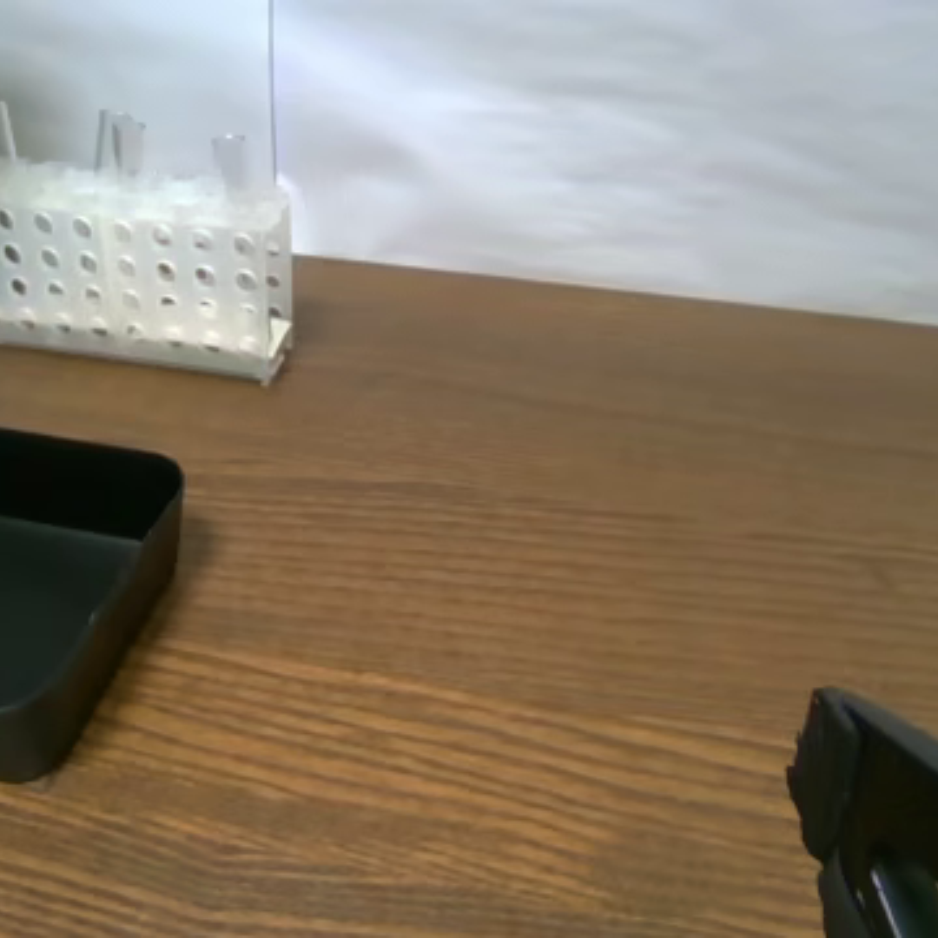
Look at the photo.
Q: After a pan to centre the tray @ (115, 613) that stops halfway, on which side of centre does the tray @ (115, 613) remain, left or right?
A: left
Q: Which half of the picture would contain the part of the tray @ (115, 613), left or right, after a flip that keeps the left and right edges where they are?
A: left
